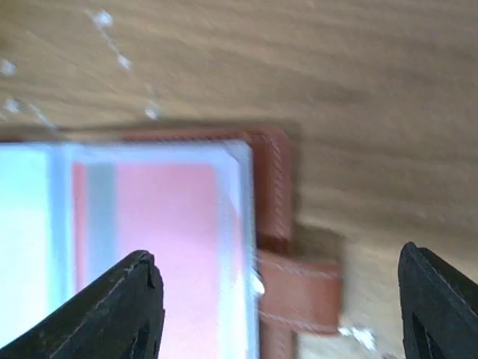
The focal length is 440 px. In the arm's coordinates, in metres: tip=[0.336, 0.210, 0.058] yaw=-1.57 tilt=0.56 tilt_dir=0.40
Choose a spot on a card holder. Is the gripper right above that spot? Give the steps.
Card holder: pixel (300, 302)
Spot straight below the gripper: (315, 234)
Offset right in the picture ≈ -0.003 m
Offset up in the picture ≈ -0.018 m
Picture right, in the arm's axes = (cos(yaw), sin(yaw)) = (cos(-1.57), sin(-1.57)) = (0.001, -1.000)
Picture up, in the arm's axes = (-sin(yaw), cos(yaw)) = (1.000, 0.001)
Move = offset right * picture right + offset up * picture up = -0.003 * (0.001, -1.000) + (-0.018) * (1.000, 0.001) = (-0.018, 0.003) m
New position = tip + move = (0.336, 0.210) + (-0.018, 0.003) = (0.318, 0.213) m
Distance to move = sqrt((-0.018)^2 + 0.003^2) = 0.018 m
Lined up (within 0.02 m)? 0.018 < 0.02, so yes
